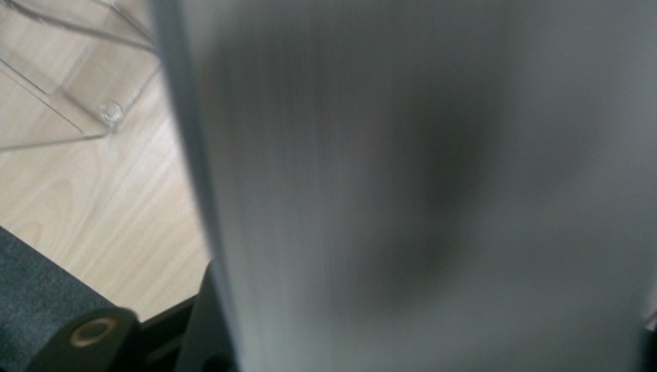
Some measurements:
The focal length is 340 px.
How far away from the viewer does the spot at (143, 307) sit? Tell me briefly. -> 29.2cm, roughly.
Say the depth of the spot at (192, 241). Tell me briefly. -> 27.9cm or so.
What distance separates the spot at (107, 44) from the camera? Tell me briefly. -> That's 24.2cm.
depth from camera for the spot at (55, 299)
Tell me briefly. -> 106.6cm.
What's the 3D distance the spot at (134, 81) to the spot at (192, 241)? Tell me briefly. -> approx 13.2cm
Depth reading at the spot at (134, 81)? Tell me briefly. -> About 24.9cm.
